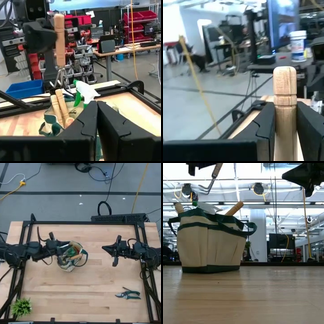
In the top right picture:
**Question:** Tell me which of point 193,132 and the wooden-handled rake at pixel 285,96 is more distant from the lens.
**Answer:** Point 193,132.

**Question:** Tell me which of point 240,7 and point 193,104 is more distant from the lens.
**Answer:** Point 240,7.

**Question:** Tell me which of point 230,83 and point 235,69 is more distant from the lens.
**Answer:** Point 235,69.

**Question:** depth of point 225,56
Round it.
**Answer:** ~499 centimetres.

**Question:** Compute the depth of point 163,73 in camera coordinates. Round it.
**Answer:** ~566 centimetres.

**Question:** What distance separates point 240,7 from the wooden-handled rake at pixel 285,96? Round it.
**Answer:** ~534 centimetres.

